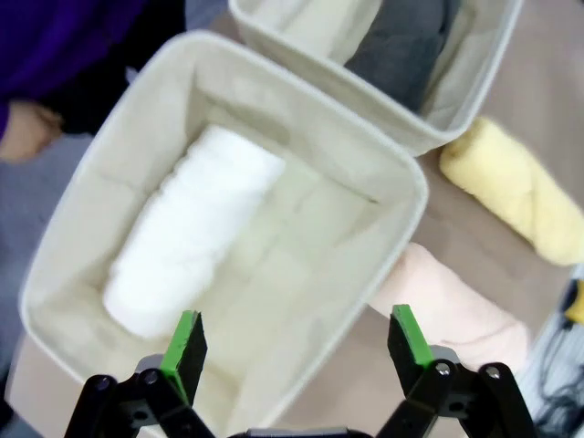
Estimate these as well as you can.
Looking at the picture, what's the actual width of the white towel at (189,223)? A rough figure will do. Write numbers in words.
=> Nine centimetres
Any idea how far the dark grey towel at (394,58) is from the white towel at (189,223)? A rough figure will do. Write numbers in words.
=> Twenty-four centimetres
